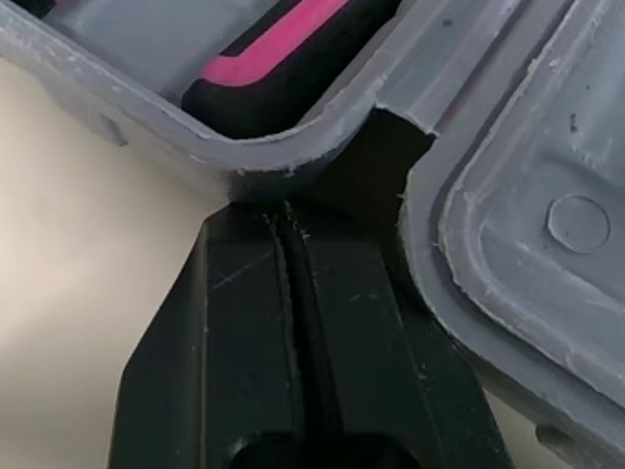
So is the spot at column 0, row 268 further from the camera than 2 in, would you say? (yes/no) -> Yes.
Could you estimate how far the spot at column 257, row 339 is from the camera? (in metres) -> Roughly 0.065 m.
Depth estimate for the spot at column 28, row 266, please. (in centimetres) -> Roughly 9.7 cm.
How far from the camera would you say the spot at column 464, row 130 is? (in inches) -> Roughly 3.2 in.
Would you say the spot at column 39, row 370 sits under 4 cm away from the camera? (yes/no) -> No.
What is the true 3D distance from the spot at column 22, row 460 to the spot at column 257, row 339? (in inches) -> Roughly 1.8 in.
